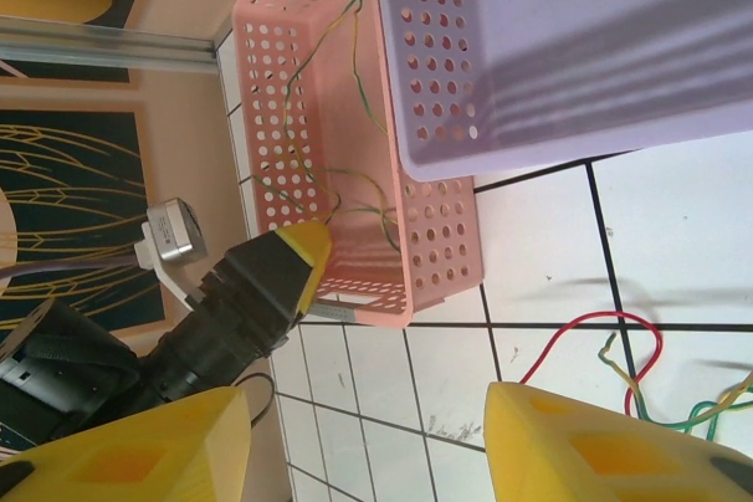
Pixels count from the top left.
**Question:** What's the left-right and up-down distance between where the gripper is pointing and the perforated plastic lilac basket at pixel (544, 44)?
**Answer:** Right 11.4 cm, then up 4.0 cm

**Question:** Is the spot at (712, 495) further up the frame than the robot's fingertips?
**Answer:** No

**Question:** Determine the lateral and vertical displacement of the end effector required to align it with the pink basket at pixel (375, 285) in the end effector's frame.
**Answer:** Right 1.5 cm, then down 16.1 cm

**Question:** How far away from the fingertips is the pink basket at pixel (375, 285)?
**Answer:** 33.3 cm

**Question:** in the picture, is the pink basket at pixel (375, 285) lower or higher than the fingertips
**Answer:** Higher

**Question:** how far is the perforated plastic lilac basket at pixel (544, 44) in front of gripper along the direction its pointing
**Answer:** 25.2 cm

